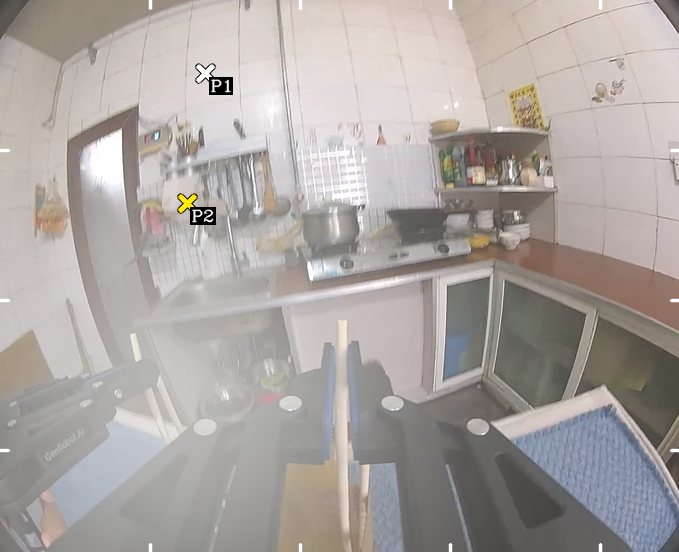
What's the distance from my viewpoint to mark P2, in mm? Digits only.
1196
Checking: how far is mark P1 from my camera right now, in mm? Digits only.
1153
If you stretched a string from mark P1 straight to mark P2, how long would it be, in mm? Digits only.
822
